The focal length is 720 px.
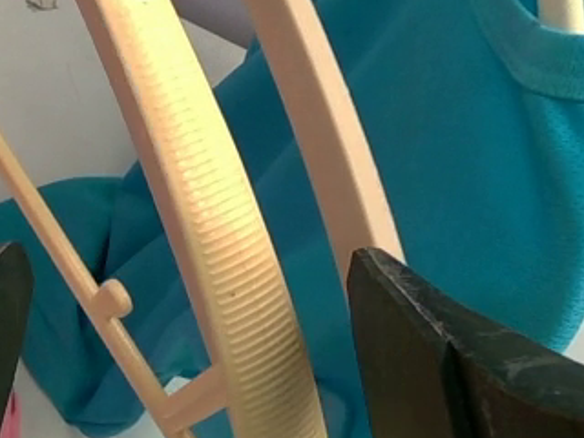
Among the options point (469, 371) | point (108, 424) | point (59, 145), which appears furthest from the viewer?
point (59, 145)

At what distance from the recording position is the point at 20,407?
454 mm

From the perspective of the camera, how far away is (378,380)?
0.126 metres

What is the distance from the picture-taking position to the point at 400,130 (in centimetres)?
22.1

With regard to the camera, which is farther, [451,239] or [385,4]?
[385,4]

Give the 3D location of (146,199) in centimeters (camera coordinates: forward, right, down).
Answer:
(48.0, -9.9, -1.3)

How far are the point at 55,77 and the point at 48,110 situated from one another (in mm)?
32

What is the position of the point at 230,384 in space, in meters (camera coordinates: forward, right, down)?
(0.130, -0.011, 0.030)

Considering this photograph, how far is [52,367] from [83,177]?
0.149m

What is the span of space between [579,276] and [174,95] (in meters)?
0.091

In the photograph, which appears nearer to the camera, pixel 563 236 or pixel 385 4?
pixel 563 236

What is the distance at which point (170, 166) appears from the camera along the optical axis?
0.398 feet

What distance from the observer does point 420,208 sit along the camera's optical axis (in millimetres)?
200

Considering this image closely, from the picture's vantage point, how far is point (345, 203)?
0.502ft

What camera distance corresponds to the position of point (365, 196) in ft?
0.494

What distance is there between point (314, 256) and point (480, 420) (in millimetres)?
160

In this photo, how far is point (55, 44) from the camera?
0.570 m

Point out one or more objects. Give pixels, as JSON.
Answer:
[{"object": "hanger", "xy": [227, 265]}]
